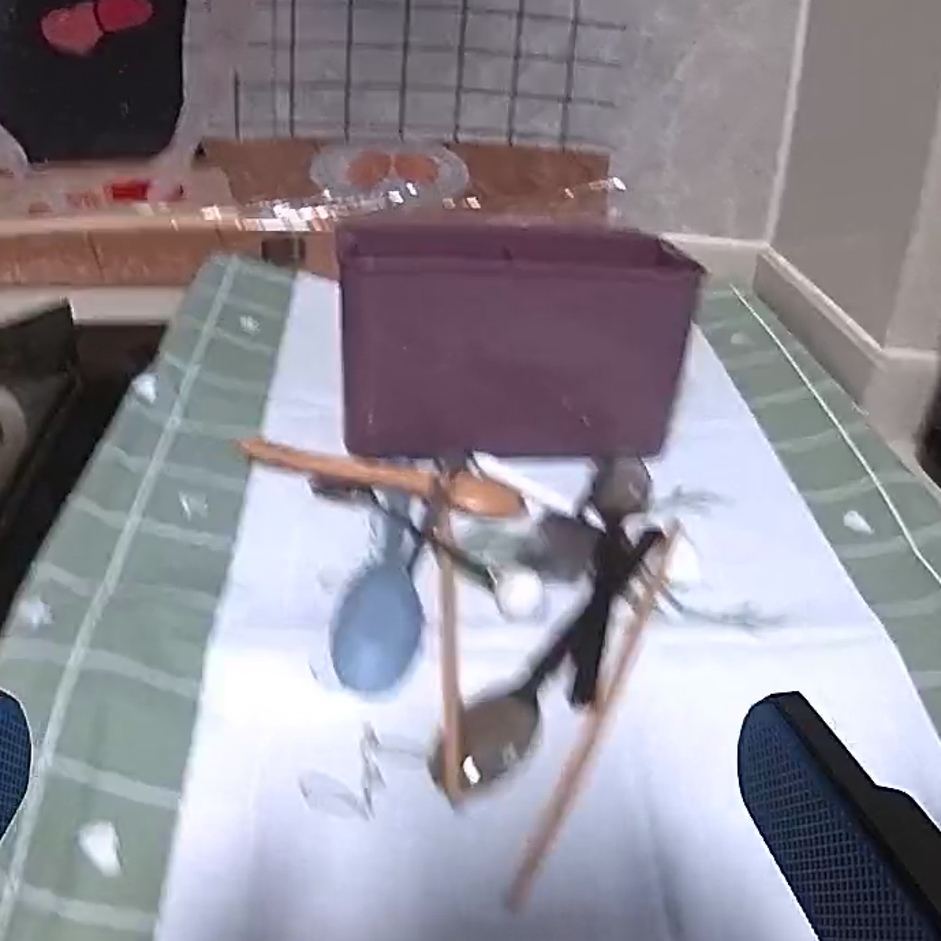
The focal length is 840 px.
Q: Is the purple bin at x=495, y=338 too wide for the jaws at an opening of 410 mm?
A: no
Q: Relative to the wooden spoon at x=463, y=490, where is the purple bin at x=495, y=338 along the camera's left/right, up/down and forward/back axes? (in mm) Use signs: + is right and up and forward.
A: [15, 75, -4]
